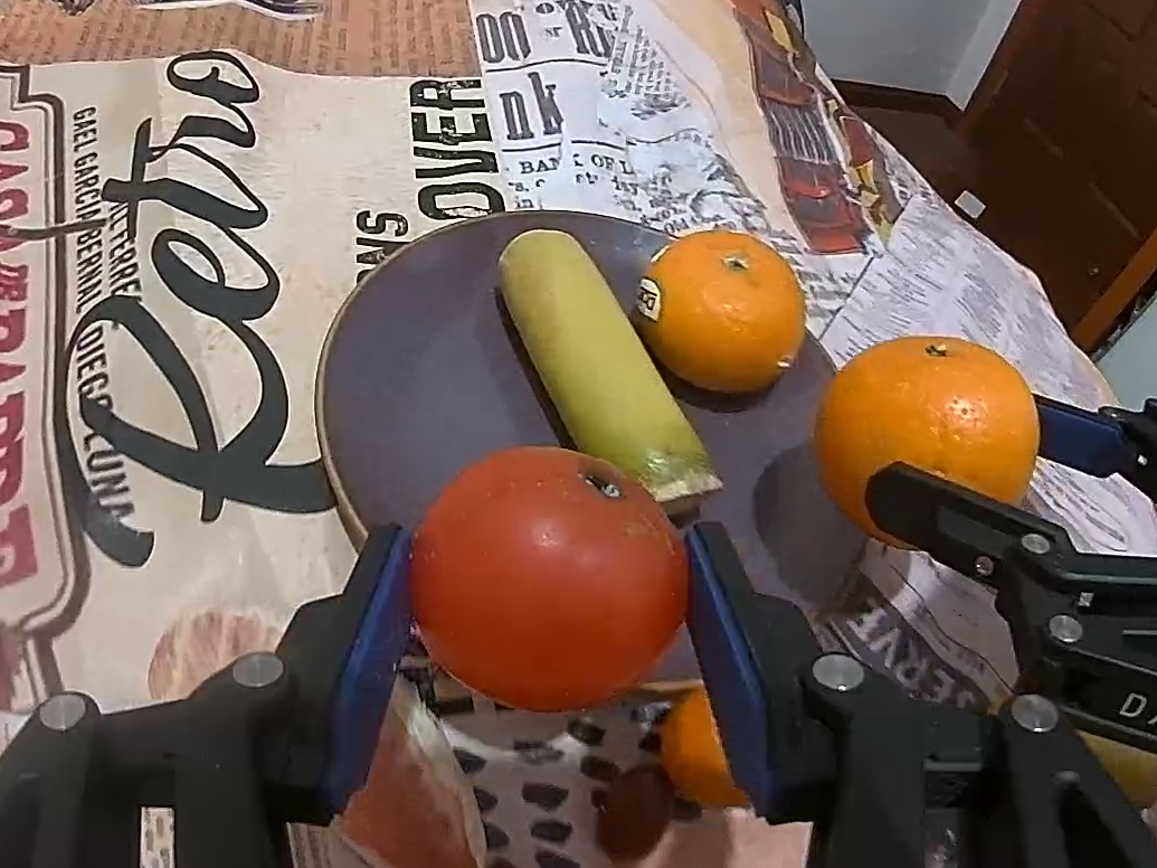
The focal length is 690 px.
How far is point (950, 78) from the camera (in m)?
1.86
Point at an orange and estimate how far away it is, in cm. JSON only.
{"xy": [950, 407], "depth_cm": 15.4}
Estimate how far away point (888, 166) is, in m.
0.42
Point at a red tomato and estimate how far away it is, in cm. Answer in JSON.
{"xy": [547, 564], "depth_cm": 10.0}
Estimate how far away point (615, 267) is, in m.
0.28
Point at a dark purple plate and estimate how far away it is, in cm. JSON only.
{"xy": [423, 383], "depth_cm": 22.8}
